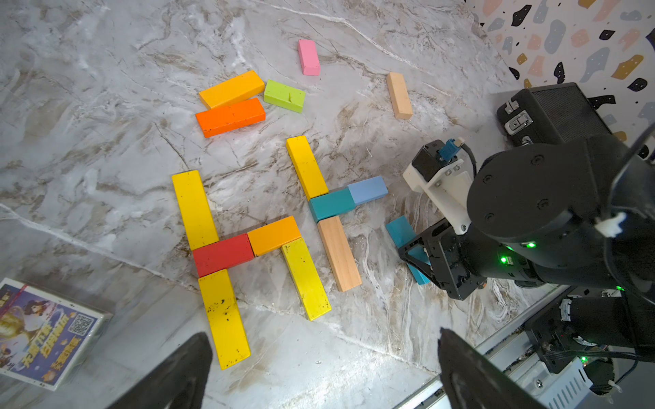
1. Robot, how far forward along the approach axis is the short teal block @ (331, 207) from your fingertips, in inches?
~8.7 in
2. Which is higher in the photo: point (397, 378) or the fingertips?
the fingertips
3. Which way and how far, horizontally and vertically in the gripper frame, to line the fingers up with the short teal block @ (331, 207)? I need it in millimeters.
right: 11 mm and down: 47 mm
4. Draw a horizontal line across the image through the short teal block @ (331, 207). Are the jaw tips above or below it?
below
